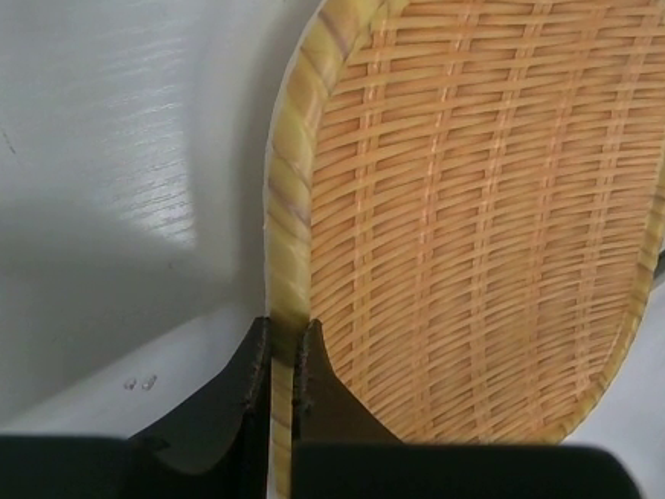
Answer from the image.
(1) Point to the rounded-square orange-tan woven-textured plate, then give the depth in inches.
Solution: [494, 211], 8.1 in
